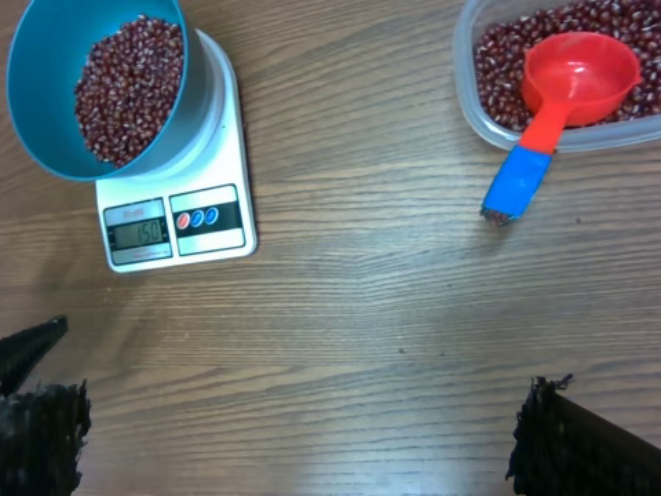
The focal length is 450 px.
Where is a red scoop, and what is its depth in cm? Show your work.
Pixel: (580, 64)
Edge pixels: (529, 108), (625, 44)
Apparent size = sqrt((625 - 529)^2 + (108 - 44)^2) = 115 px
Real size ≈ 7.0 cm
Distance = focal length * real size / apparent size = 450 * 7.0 / 115 = 27.4 cm
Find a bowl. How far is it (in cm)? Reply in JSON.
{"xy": [64, 25], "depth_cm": 36.5}
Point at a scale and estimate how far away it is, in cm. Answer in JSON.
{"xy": [176, 221], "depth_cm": 40.0}
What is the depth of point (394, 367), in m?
0.360
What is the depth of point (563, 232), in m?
0.326
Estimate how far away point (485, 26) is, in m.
0.306
